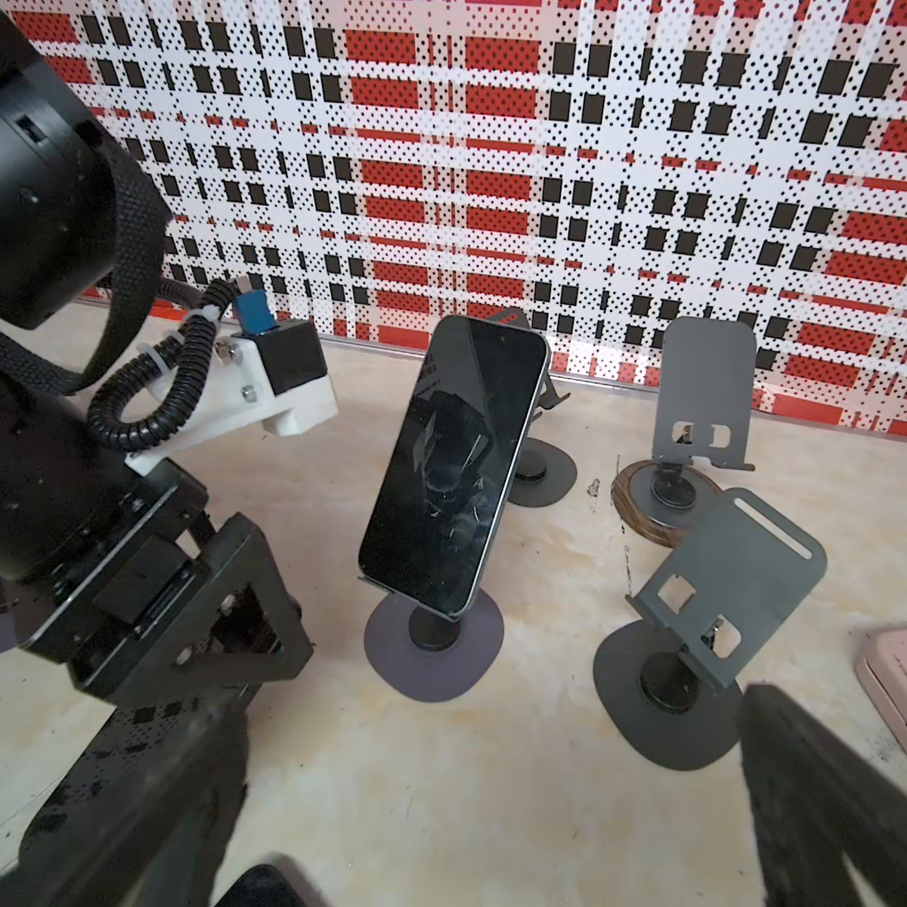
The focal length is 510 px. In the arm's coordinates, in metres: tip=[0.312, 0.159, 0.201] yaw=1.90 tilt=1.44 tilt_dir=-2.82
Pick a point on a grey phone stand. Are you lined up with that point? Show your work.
Grey phone stand: pixel (734, 577)
Going straight down, the gripper lands: below the image
Offset right in the image ≈ 0.127 m
Offset up in the image ≈ 0.121 m
Image right, in the arm's axes = (cos(yaw), sin(yaw)) = (cos(1.90), sin(1.90)) = (-0.323, 0.946)
Image up, in the arm's axes = (-sin(yaw), cos(yaw)) = (-0.946, -0.323)
Move = offset right × image right + offset up × image up = 0.127 × (-0.323, 0.946) + 0.121 × (-0.946, -0.323) = (-0.155, 0.081) m
Target = tip + move = (0.312, 0.159) + (-0.155, 0.081) = (0.157, 0.240) m
Length of the move = √((-0.155)² + 0.081²) = 0.175 m
Lined up (within 0.02 m)? 0.175 ≥ 0.02, so no
